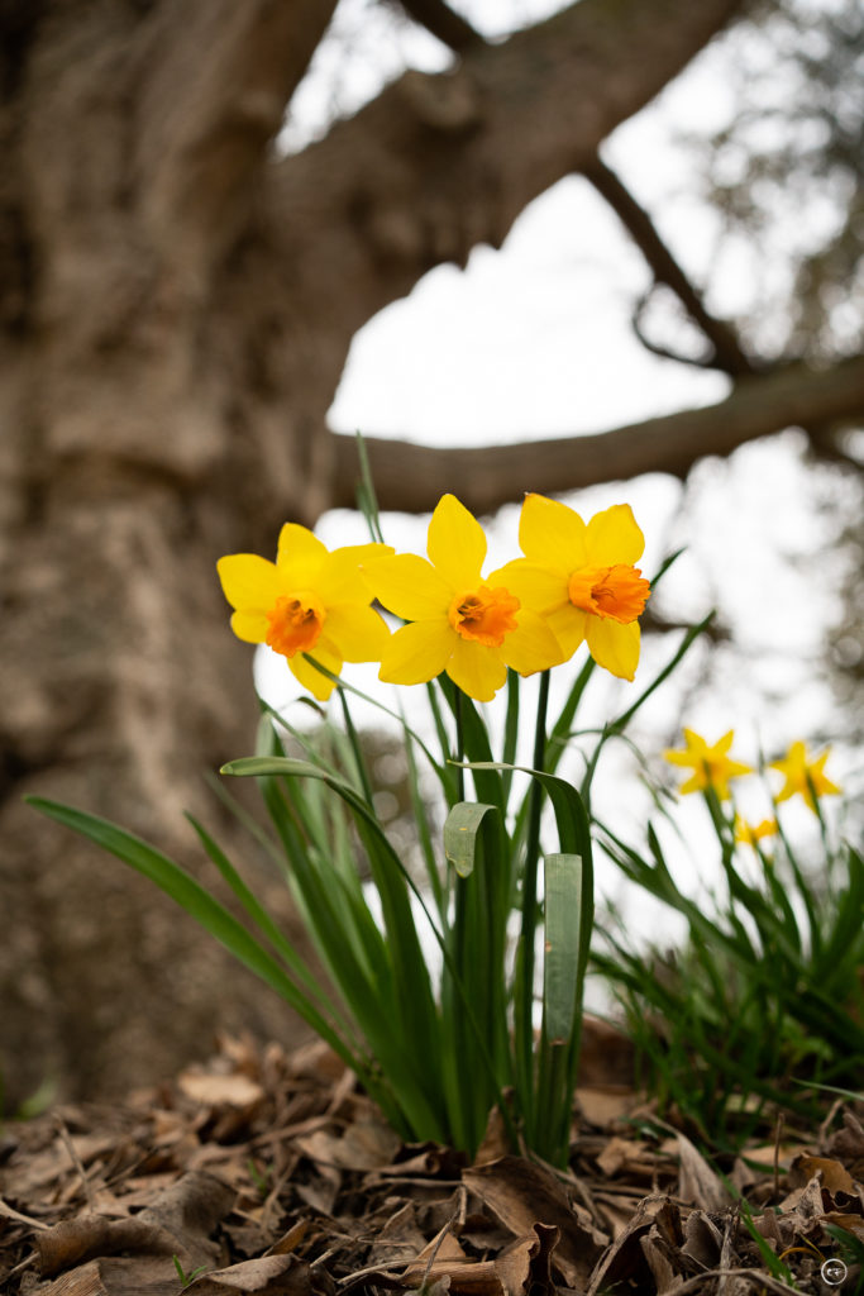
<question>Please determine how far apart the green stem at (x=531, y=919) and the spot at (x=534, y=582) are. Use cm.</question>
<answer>11.5 centimetres</answer>
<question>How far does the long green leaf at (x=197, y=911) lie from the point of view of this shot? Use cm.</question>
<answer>42.0 centimetres</answer>
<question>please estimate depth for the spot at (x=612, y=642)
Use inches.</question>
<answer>13.5 inches</answer>
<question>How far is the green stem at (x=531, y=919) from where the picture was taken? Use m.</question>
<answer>0.377 metres</answer>
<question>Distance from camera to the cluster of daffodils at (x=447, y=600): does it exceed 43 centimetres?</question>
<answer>no</answer>
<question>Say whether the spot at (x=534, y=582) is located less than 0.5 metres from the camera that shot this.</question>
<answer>yes</answer>
